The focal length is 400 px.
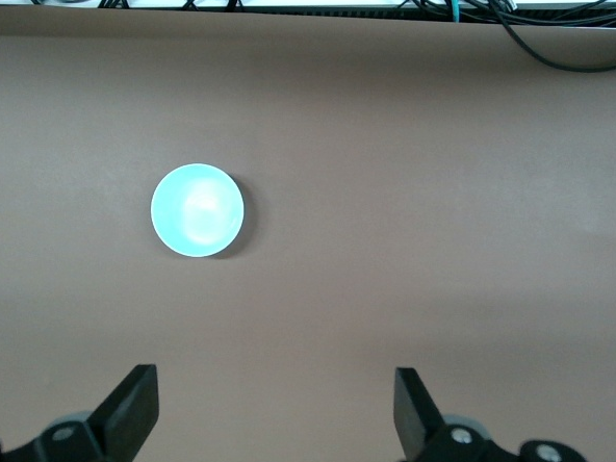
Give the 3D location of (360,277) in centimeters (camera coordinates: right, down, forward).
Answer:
(7.3, 6.4, 56.0)

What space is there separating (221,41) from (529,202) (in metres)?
0.48

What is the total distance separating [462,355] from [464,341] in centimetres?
1.9

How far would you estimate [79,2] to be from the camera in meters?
0.56

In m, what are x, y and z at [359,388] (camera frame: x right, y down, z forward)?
(0.072, 0.220, 0.562)

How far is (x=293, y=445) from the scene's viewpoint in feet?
1.85

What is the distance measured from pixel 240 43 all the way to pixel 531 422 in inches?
26.32

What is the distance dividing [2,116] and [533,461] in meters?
0.71

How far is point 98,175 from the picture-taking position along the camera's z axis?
561mm

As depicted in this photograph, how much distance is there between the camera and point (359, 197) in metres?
0.56

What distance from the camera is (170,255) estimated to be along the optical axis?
0.56m

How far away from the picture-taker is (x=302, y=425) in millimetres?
563

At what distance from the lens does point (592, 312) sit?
1.833 feet

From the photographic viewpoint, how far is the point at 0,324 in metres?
0.56

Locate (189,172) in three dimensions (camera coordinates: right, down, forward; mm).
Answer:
(-155, -77, 525)

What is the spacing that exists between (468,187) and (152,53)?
0.48 m

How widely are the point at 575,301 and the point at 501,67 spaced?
1.125 feet

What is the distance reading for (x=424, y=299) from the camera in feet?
1.84
